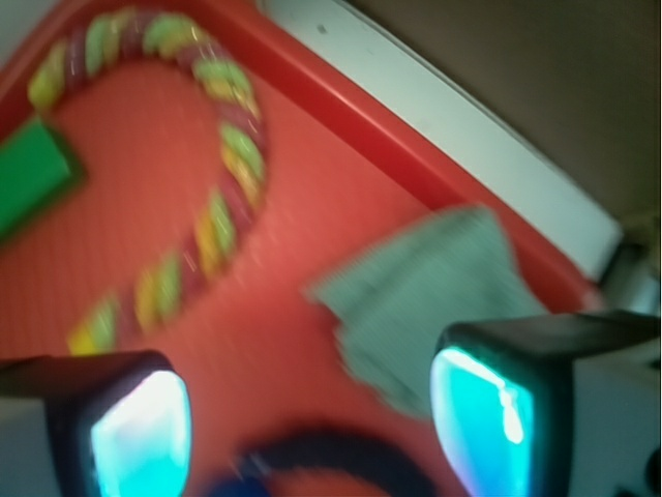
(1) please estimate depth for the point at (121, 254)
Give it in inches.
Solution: I'd say 5.7 in.
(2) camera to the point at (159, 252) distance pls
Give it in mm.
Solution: The point at (159, 252) sits about 146 mm away.
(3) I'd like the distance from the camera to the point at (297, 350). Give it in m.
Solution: The point at (297, 350) sits about 0.148 m away.
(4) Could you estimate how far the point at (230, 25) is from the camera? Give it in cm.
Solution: It's roughly 13.8 cm from the lens.
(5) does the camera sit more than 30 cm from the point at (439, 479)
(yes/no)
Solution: No
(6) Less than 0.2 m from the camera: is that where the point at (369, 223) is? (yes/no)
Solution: Yes
